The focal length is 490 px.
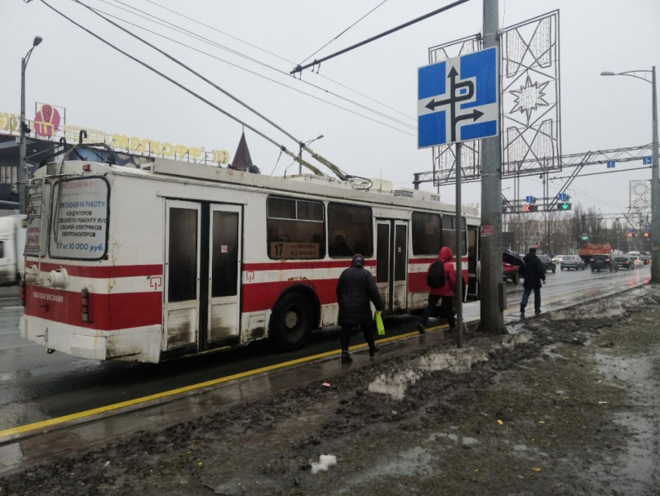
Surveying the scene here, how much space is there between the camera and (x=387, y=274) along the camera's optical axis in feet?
34.3

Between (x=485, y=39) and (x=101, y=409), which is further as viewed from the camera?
(x=485, y=39)

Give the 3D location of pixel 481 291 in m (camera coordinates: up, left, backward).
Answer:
(-0.83, -2.92, -9.58)

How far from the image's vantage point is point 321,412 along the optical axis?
5.09m

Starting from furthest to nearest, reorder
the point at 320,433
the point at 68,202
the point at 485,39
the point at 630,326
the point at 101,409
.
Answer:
the point at 630,326 → the point at 485,39 → the point at 68,202 → the point at 101,409 → the point at 320,433

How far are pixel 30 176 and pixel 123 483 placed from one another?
17.9ft

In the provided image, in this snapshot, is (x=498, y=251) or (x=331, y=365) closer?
(x=331, y=365)

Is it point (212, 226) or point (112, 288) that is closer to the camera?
point (112, 288)

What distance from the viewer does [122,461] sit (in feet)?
12.9

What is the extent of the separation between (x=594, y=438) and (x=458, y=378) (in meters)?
1.96

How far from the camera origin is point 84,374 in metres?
6.94

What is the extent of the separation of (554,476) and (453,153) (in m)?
23.3

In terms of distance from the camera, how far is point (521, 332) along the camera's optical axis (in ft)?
32.2

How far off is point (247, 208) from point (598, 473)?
5565mm

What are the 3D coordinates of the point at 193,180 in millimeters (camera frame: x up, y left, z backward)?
(930, 1888, -6855)

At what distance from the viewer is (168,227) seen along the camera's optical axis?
6570 mm

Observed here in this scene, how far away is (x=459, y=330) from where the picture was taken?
775 centimetres

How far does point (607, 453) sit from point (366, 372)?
123 inches

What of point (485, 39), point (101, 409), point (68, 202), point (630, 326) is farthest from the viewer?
point (630, 326)

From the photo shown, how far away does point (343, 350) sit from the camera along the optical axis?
7660mm

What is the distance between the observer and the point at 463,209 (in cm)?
1358

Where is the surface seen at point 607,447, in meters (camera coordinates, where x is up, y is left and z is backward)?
(-1.72, -2.40, -4.27)

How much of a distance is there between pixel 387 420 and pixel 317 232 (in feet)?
14.9
